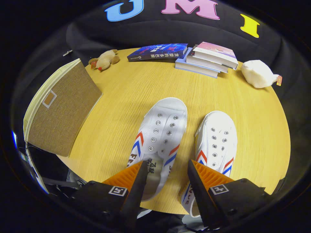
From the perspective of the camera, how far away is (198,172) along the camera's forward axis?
0.098 meters

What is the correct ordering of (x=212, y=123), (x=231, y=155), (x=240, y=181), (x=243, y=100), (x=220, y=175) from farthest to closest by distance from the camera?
(x=243, y=100) → (x=212, y=123) → (x=231, y=155) → (x=220, y=175) → (x=240, y=181)

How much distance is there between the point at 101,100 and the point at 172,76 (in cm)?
25.4

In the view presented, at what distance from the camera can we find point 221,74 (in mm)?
326

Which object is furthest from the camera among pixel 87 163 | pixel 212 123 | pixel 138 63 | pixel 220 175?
pixel 138 63

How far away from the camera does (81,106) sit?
0.254 m

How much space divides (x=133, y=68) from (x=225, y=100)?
37.9 centimetres

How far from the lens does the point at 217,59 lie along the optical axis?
25.7cm

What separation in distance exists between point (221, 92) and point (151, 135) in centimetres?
26.1

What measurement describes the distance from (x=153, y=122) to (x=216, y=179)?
0.139 metres

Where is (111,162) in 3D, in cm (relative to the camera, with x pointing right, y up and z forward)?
(-10.3, -11.5, 20.4)

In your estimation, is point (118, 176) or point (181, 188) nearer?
point (118, 176)

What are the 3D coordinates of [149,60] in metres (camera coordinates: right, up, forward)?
(-0.038, 0.289, 0.422)

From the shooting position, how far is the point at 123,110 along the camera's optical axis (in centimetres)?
27.9

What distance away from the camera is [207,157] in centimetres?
14.1

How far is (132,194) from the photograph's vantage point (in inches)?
2.51

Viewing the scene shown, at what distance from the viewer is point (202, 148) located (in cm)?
15.3

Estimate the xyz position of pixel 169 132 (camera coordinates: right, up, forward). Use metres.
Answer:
(0.023, -0.030, 0.170)

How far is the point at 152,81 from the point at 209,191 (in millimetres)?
344

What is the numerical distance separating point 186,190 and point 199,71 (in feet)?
1.305

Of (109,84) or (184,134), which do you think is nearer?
(184,134)

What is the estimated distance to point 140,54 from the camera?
1.281 feet

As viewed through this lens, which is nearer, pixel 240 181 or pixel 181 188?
pixel 240 181
